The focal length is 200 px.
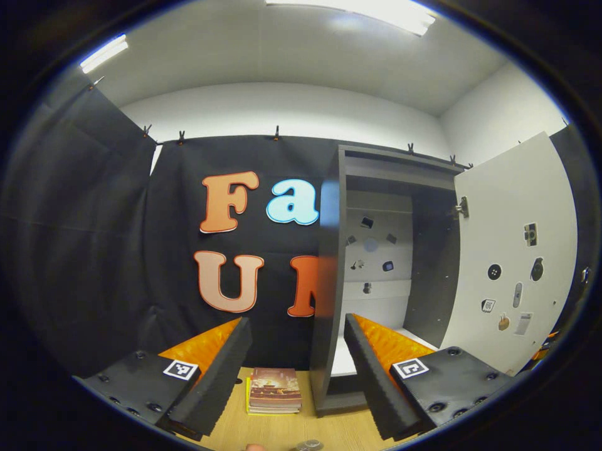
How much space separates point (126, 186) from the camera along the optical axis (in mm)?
630

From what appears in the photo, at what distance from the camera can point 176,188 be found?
0.867m

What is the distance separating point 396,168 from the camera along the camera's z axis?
0.445m

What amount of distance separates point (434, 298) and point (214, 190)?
1024 mm

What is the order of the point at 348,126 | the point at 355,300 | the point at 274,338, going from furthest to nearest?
1. the point at 348,126
2. the point at 274,338
3. the point at 355,300

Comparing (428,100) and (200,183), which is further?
(428,100)

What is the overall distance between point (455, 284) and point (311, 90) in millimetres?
1833

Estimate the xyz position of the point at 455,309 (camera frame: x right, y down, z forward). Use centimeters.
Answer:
(42.3, 25.8, 38.0)

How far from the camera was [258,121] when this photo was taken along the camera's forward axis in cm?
125.7

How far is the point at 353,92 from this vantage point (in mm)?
1426

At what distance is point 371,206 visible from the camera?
707 millimetres

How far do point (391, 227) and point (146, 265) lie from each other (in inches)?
42.99

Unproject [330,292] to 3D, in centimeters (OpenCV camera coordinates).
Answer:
(6.7, 17.4, 43.1)

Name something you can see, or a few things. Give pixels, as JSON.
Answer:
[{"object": "dark grey cabinet", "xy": [329, 263]}, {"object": "wooden table", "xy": [272, 432]}, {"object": "book", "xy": [274, 389]}]

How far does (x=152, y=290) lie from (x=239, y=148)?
91.8 cm

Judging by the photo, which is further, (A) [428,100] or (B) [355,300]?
(A) [428,100]

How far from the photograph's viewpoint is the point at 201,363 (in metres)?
0.072

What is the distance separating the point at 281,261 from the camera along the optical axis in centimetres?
81.5
